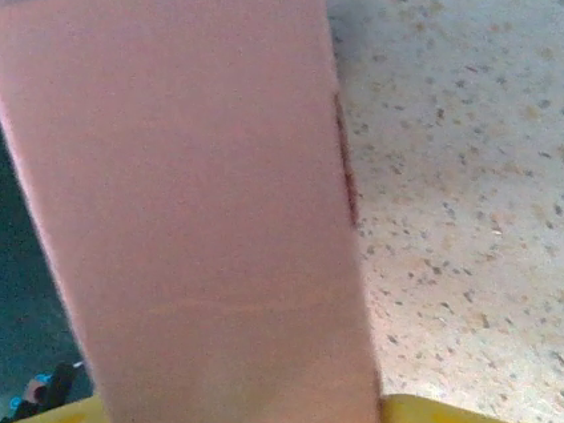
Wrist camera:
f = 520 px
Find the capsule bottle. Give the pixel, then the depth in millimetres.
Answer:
I don't see any capsule bottle in this image.
